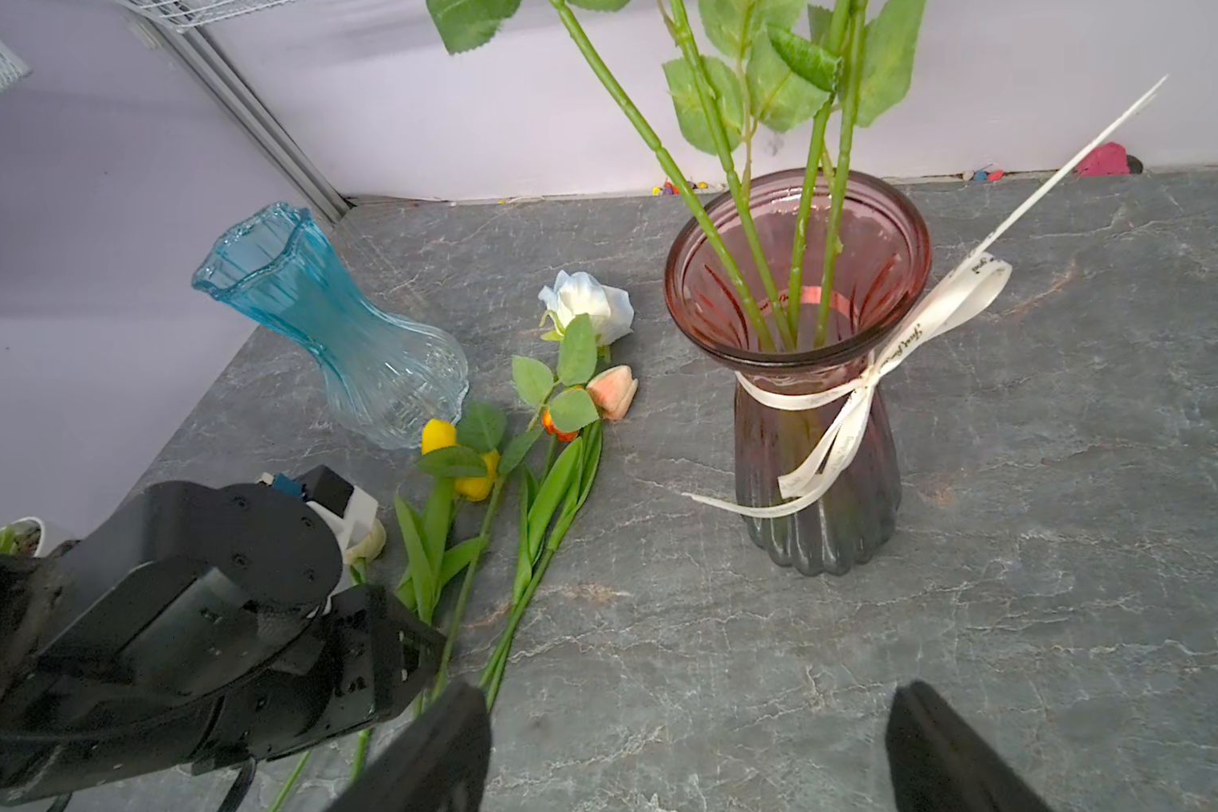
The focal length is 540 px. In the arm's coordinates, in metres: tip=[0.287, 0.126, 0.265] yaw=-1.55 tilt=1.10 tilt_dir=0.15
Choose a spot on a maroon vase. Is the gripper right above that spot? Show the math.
Maroon vase: at (818, 442)
Where the gripper would land: (797, 790)
Error right in the picture ≈ 0.034 m
Error up in the picture ≈ 0.110 m
Picture right, in the arm's axes = (cos(yaw), sin(yaw)) = (cos(-1.55), sin(-1.55)) = (0.021, -1.000)
Picture up, in the arm's axes = (-sin(yaw), cos(yaw)) = (1.000, 0.021)
Move = error right × picture right + error up × picture up = 0.034 × (0.021, -1.000) + 0.110 × (1.000, 0.021) = (0.111, -0.032) m
Target = tip + move = (0.287, 0.126) + (0.111, -0.032) = (0.398, 0.094) m
Distance to move = √(0.111² + (-0.032)²) = 0.116 m
Lined up (within 0.02 m)? 0.116 ≥ 0.02, so no
